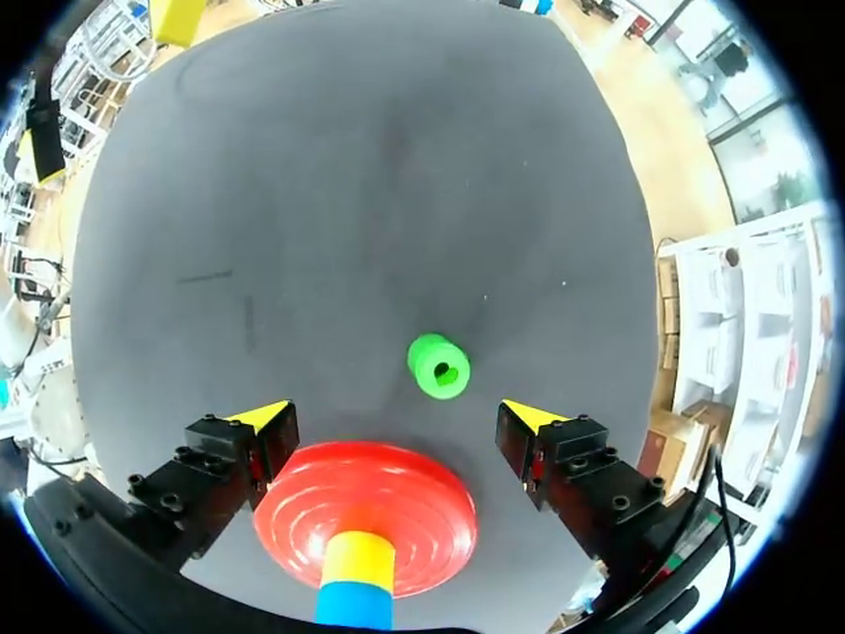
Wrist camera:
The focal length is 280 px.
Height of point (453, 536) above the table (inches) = 0.9
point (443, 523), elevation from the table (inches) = 0.9
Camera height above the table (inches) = 6.5
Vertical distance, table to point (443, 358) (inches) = 1.9
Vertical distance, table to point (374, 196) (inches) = 0.0
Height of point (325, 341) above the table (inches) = 0.0
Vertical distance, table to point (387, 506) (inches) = 0.9
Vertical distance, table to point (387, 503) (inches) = 0.9
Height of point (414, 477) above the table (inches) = 0.7
